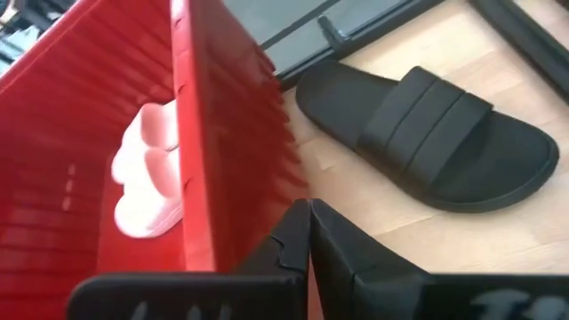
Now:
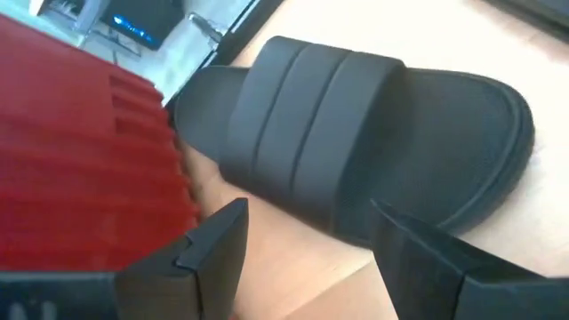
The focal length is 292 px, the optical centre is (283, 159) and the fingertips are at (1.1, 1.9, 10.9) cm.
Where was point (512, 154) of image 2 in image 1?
[543, 172]
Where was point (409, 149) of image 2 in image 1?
[482, 157]
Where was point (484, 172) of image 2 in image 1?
[524, 178]
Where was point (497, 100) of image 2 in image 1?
[541, 141]
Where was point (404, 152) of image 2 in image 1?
[478, 158]
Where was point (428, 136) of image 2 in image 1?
[495, 152]
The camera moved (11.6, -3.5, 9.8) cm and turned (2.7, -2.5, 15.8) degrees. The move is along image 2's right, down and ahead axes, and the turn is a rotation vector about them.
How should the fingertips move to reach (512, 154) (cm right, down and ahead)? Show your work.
Same point in image 1: (543, 172)
Lens distortion: small
With the camera's turn undone = (543, 172) rotated by (-2.7, 2.5, -15.8) degrees = (561, 111)
Shift in x = 561 − 512 = 49 px
Pixels from centre = 561 − 283 = 278 px
Depth = (focal length × move right − pixels from centre × move ahead) / shift = (292 × 11.6 − 278 × 9.8) / 49 = (3387.2 − 2724.4) / 49 = 662.8 / 49 = 13.5 cm
Right of the camera ≈ 10.7 cm
Down from the camera ≈ -0.2 cm
From the fingertips = (right, down, depth) − fingertips = (10.7, -0.2, 13.5) − (1.1, 1.9, 10.9) = (9.6, -2.1, 2.6) cm
Would closing now pinch that exact spot? no
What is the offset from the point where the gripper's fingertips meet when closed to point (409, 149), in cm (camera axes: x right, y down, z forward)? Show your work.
Same point in image 1: (482, 157)
Lens distortion: small
With the camera's turn undone = (482, 157) rotated by (-2.7, 2.5, -15.8) degrees = (494, 113)
Shift in x = 494 − 409 = 85 px
Pixels from centre = 494 − 283 = 211 px
Depth = (focal length × move right − pixels from centre × move ahead) / shift = (292 × 11.6 − 211 × 9.8) / 85 = (3387.2 − 2067.8) / 85 = 1319.4 / 85 = 15.5 cm
Right of the camera = (x − centre x) × depth / focal length = (409 − 283) × 15.5 / 292 = 6.7 cm
Down from the camera = (y − centre y) × depth / focal length = (149 − 159) × 15.5 / 292 = -0.5 cm
From the fingertips = (right, down, depth) − fingertips = (6.7, -0.5, 15.5) − (1.1, 1.9, 10.9) = (5.6, -2.4, 4.6) cm
Would closing now pinch that exact spot? no
